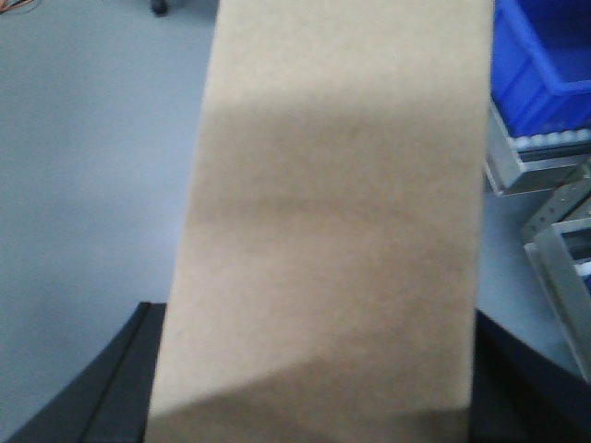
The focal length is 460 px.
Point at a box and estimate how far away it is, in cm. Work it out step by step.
Position in the image: (342, 203)
Endpoints: (187, 213), (480, 231)
Apparent size = √((480 - 187)² + (231 - 213)²) = 294 px
Actual size ≈ 5.4 cm
Distance = focal length × actual size / apparent size = 460 × 5.4 / 294 = 8.4 cm
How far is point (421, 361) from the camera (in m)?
0.078
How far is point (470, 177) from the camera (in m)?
0.082
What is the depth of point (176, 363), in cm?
8.0
